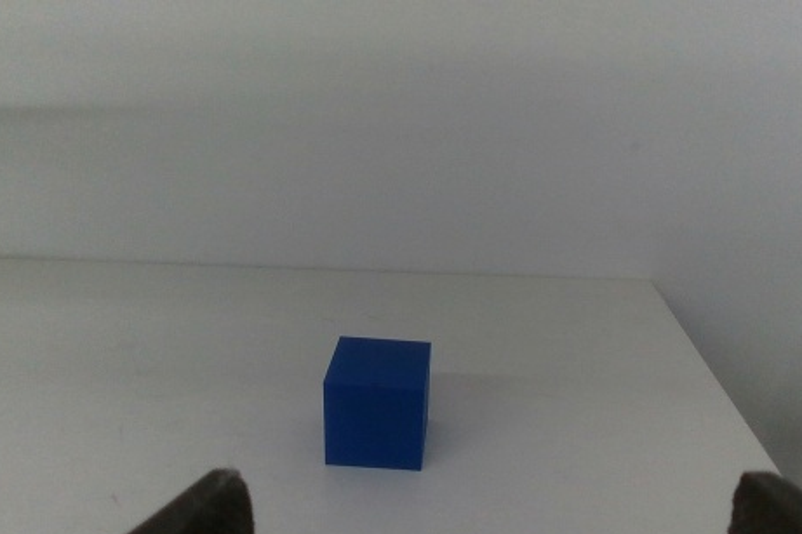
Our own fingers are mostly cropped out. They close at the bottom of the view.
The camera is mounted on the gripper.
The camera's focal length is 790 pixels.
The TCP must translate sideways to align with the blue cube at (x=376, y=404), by 4.7 centimeters to the left.
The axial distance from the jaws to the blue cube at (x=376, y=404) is 25.4 centimeters.
